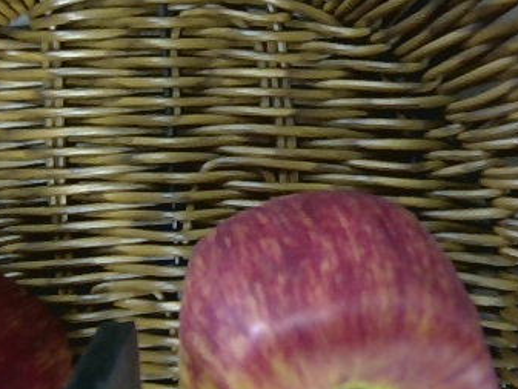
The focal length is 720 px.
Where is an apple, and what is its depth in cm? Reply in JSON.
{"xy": [334, 355], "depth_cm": 14.4}
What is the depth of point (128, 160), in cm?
20.8
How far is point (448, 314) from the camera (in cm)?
15.1
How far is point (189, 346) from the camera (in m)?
0.16
